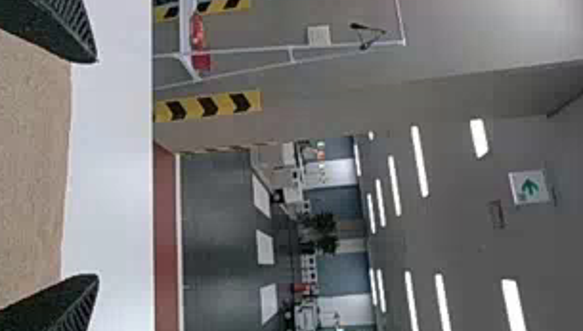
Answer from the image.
(1) What's the range from the camera to pixel [274, 85]?
Solution: 2.32 m.
(2) Find the distance between pixel [419, 234] and the camera.
Solution: 7.17 m.
(3) Tell me the distance from the viewpoint to pixel [228, 69].
Solution: 2.32 m.
(4) How far does pixel [524, 192] lie from the point of view of this shot?
Solution: 2.98 m.
